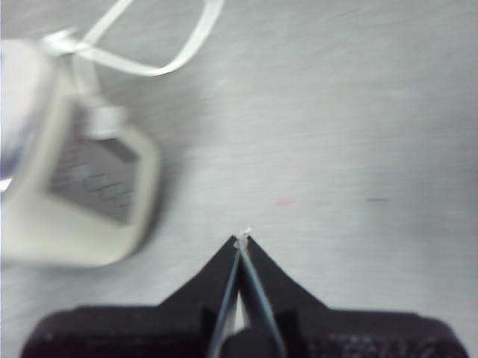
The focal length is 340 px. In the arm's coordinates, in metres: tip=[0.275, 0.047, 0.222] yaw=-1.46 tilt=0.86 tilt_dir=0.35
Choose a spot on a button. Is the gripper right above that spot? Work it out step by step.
Button: pixel (93, 183)
Going straight down, the gripper lands at: (306, 310)
Error right in the picture ~ -0.159 m
Error up in the picture ~ 0.093 m
Picture right, in the arm's axes = (cos(yaw), sin(yaw)) = (cos(-1.46), sin(-1.46)) = (0.111, -0.994)
Picture up, in the arm's axes = (-sin(yaw), cos(yaw)) = (0.994, 0.111)
Move = error right * picture right + error up * picture up = -0.159 * (0.111, -0.994) + 0.093 * (0.994, 0.111) = (0.075, 0.168) m
Target = tip + move = (0.275, 0.047) + (0.075, 0.168) = (0.350, 0.215) m
Distance to move = sqrt(0.075**2 + 0.168**2) = 0.184 m
Lined up (within 0.02 m)? 0.184 >= 0.02, so no
